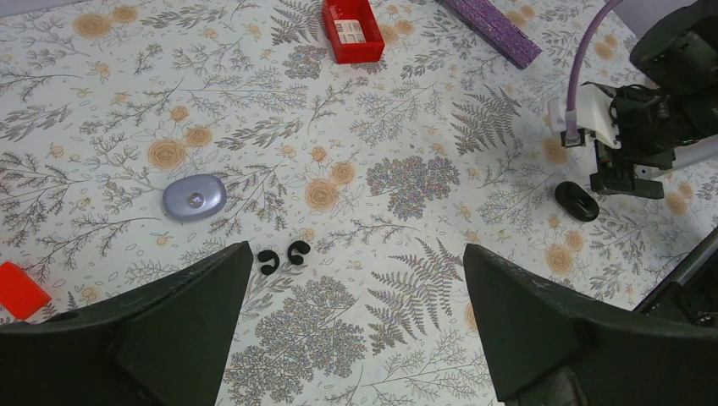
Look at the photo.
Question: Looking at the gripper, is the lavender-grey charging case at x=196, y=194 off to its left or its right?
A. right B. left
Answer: B

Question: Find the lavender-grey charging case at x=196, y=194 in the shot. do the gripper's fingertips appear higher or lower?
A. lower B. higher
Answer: A

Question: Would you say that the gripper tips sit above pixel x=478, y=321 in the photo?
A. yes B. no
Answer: A

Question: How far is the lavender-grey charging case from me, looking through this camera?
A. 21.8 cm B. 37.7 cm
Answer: B

